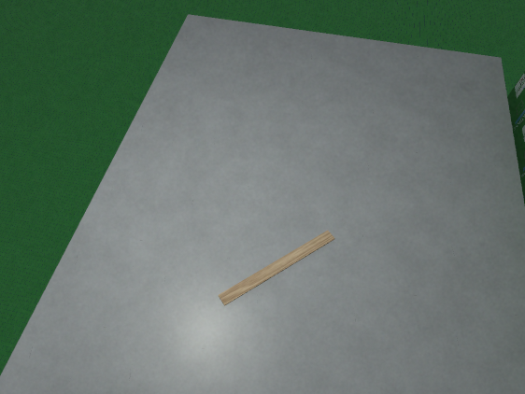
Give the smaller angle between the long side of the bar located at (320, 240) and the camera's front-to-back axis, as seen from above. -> ~54°.
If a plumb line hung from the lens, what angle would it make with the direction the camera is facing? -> ~35°.
